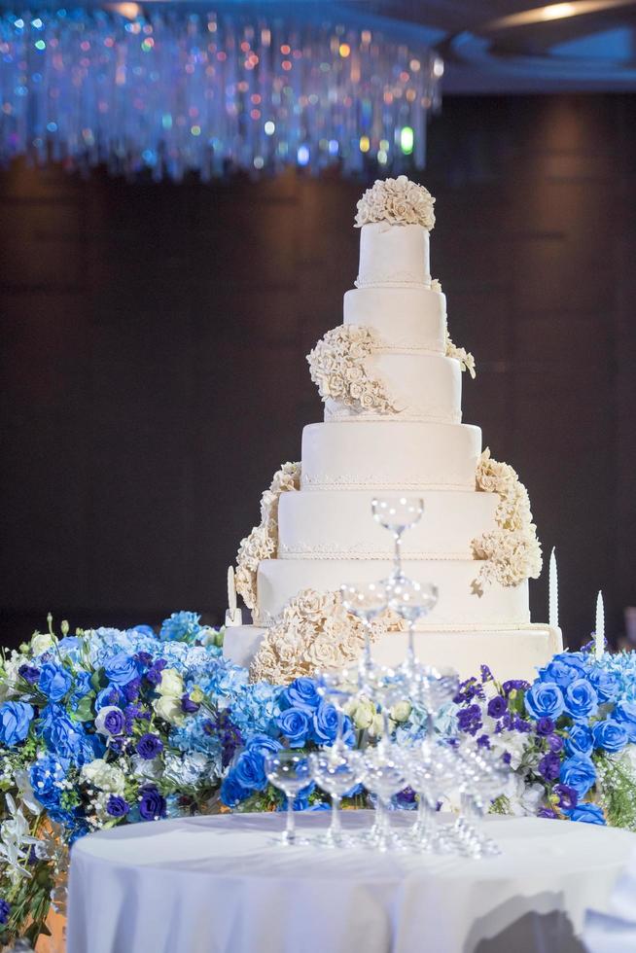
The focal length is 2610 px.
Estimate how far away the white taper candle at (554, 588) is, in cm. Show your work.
Endpoints: (553, 548), (553, 628)
Real size ≈ 28.9 cm
Size in the image = 628 - 548 = 80 px
Depth = focal length · real size / size in the image = 2610 · 28.9 / 80 = 942.9 cm
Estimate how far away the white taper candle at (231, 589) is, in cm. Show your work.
Endpoints: (230, 565), (233, 620)
Real size ≈ 21.7 cm
Size in the image = √((233 - 230)² + (620 - 565)²) = 55 px
Depth = focal length · real size / size in the image = 2610 · 21.7 / 55 = 1029.8 cm
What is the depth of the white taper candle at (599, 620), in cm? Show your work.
Endpoints: (598, 591), (601, 656)
Real size ≈ 23.0 cm
Size in the image = √((601 - 598)² + (656 - 591)²) = 65 px
Depth = focal length · real size / size in the image = 2610 · 23.0 / 65 = 923.5 cm
